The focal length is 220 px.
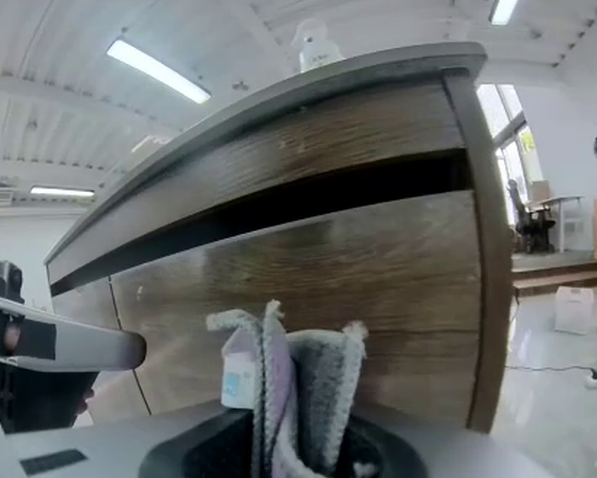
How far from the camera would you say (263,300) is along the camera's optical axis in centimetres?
14.3

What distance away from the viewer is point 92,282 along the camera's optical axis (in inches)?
9.53

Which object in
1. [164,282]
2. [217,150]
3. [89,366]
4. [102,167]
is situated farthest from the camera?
[102,167]

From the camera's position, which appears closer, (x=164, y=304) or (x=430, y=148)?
(x=430, y=148)

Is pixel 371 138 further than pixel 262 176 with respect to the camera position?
No

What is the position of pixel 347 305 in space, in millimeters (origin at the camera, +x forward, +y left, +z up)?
(123, -30, -39)

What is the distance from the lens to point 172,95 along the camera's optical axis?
7.614 feet

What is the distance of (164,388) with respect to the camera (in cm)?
18.6

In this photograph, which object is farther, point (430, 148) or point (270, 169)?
point (270, 169)

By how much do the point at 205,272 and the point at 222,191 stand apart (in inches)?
2.51

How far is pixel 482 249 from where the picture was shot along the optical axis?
0.325 feet

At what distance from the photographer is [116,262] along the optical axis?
216 millimetres

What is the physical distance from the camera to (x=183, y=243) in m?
0.177

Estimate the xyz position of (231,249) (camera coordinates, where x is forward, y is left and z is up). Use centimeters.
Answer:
(15.3, 4.8, -0.6)

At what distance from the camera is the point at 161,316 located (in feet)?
0.599

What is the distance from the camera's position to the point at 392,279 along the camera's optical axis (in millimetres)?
116

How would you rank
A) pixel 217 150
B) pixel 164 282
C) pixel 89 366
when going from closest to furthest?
pixel 89 366 < pixel 217 150 < pixel 164 282

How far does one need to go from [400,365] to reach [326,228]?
0.307 ft

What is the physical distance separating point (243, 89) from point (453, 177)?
264.7 centimetres

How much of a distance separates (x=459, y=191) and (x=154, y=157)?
0.223 metres

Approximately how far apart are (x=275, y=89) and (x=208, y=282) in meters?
0.144

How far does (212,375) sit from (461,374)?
0.190m

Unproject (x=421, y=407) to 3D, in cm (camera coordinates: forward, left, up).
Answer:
(10.2, -8.1, -10.2)
